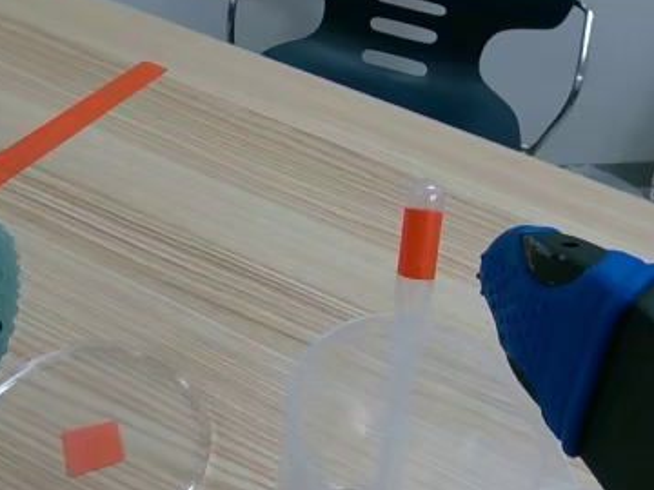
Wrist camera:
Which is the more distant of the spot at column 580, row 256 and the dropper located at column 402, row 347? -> The dropper located at column 402, row 347.
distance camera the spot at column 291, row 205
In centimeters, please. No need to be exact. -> 40 cm, roughly.
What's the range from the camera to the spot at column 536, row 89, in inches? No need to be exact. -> The camera is 59 in from the spot at column 536, row 89.
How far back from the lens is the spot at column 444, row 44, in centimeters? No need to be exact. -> It's about 115 cm away.
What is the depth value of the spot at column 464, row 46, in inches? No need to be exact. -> About 45 in from the camera.
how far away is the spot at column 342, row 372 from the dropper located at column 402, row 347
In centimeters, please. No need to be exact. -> Roughly 2 cm in a straight line.
